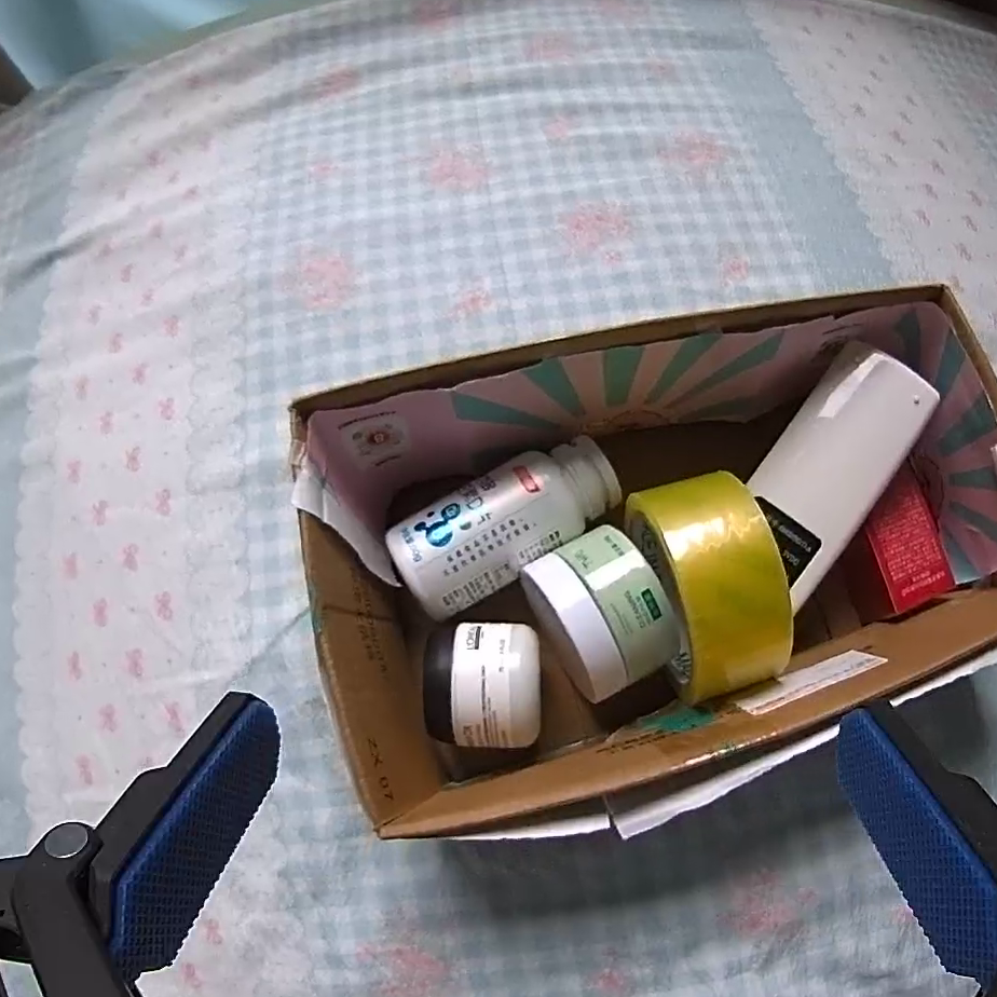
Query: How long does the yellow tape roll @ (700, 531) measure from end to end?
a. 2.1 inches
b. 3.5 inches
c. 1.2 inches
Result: b
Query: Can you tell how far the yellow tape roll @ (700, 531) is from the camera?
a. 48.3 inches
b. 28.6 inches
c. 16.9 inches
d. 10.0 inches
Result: d
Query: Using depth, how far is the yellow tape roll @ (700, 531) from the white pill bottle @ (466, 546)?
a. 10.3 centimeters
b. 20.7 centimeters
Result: a
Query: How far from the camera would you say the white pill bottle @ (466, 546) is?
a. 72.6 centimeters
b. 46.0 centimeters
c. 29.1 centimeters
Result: c
